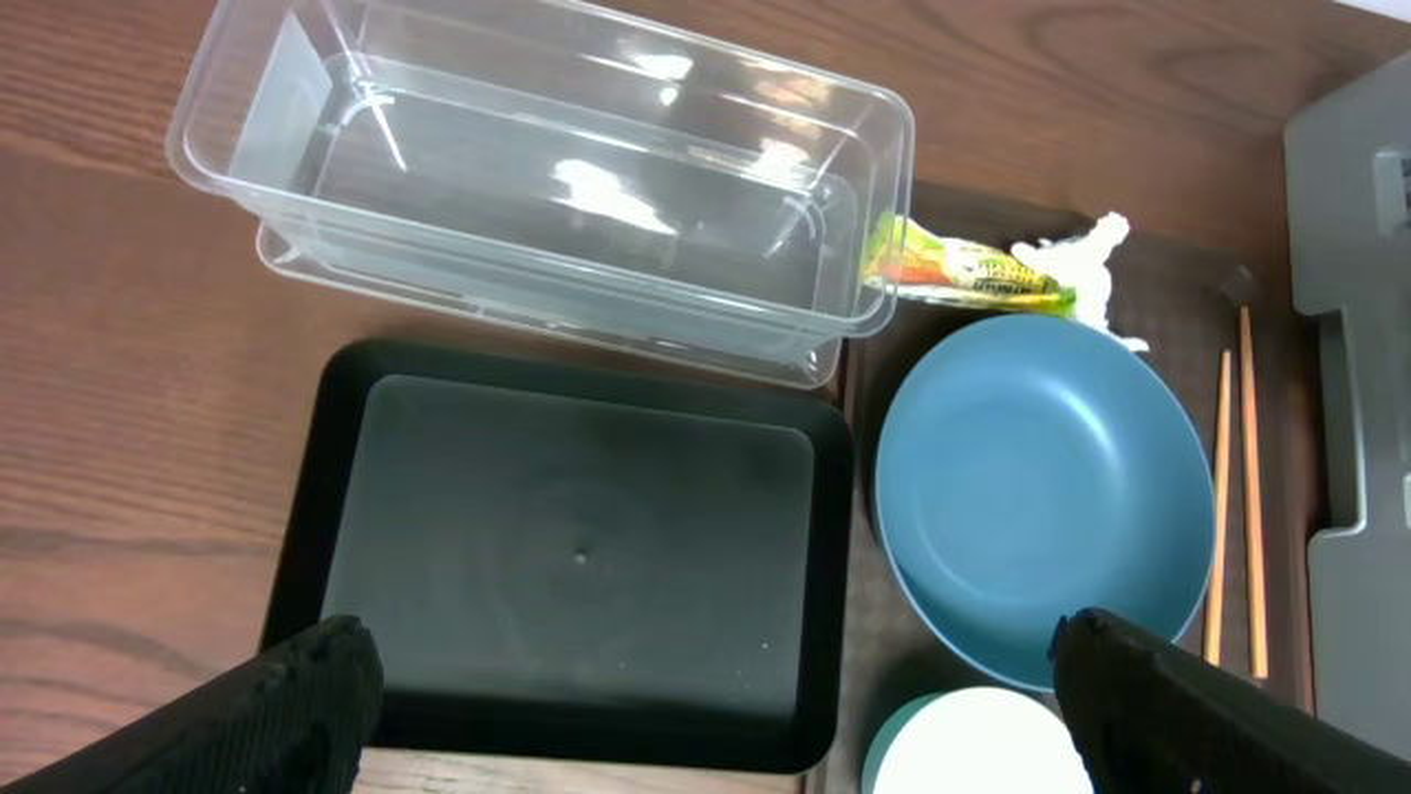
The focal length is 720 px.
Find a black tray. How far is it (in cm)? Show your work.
Pixel: (569, 526)
Edges: (290, 531), (843, 605)
Size in the image = √((843 - 290)² + (605 - 531)²) = 558 px
Real size ≈ 28.7 cm
Distance = focal length × real size / size in the image = 720 × 28.7 / 558 = 37.0 cm
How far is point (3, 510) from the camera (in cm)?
34.3
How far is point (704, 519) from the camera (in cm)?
39.6
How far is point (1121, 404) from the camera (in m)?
0.424
